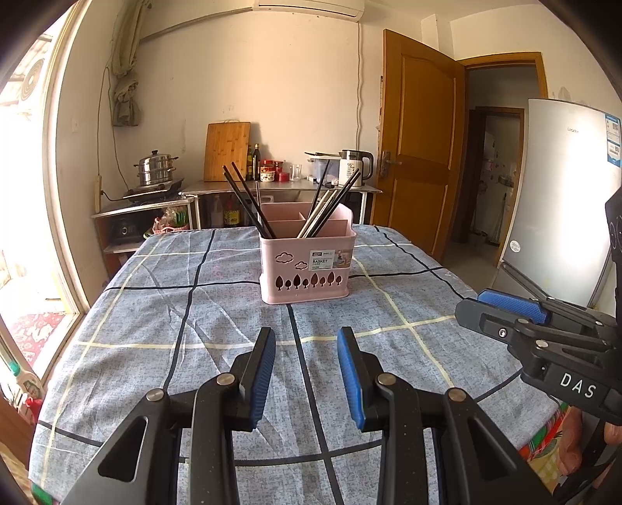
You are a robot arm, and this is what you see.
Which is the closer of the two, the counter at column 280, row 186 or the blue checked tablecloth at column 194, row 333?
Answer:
blue checked tablecloth
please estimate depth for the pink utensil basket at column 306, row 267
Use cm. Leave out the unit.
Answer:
36.4
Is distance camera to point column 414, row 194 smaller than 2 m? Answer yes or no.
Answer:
Yes.
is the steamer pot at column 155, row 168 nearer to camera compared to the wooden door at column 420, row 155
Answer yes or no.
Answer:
Yes.
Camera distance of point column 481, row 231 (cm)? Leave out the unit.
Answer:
293.3
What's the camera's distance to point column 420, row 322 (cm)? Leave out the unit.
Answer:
34.2
